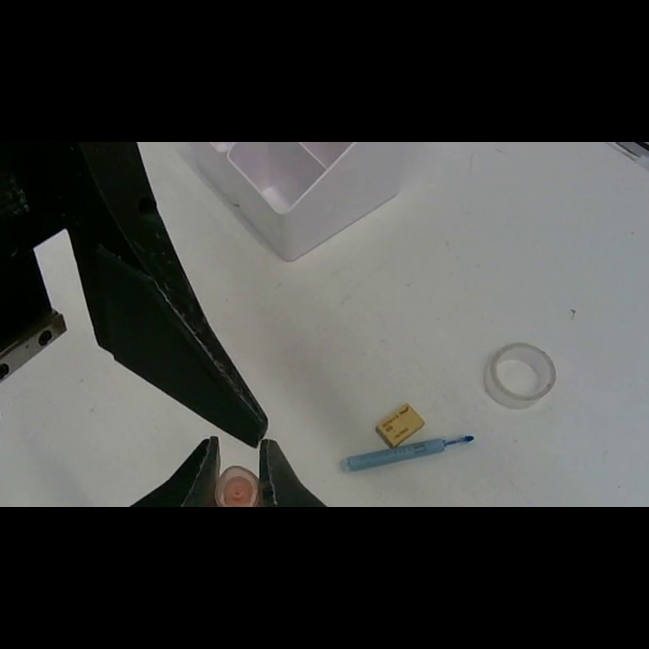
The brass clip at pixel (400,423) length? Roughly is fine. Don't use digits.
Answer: three centimetres
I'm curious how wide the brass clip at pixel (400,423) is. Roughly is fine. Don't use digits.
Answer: two centimetres
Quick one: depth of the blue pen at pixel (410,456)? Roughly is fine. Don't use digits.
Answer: thirty-eight centimetres
